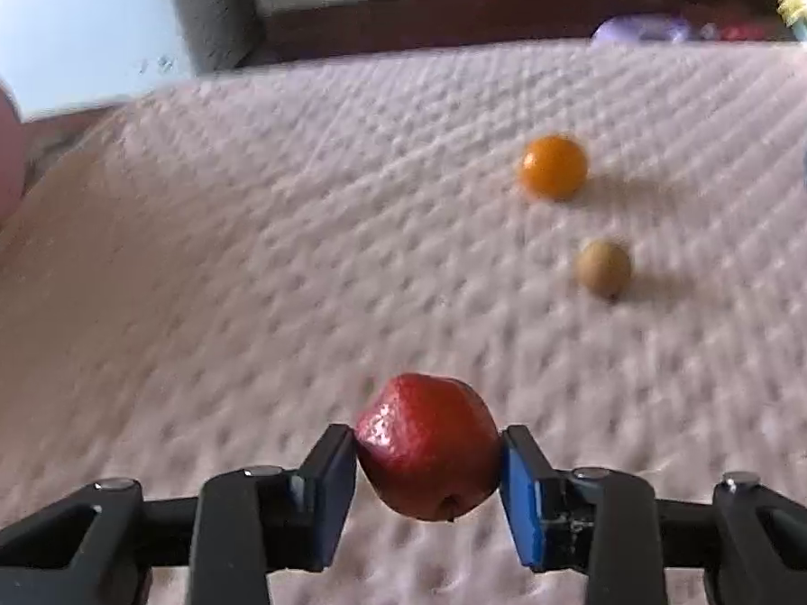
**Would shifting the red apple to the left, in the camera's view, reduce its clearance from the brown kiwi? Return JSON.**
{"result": "no"}

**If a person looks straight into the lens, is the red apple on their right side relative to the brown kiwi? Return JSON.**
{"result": "yes"}

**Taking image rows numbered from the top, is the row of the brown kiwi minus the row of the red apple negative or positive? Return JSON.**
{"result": "negative"}

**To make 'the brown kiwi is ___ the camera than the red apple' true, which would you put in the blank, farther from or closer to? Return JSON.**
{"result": "farther from"}

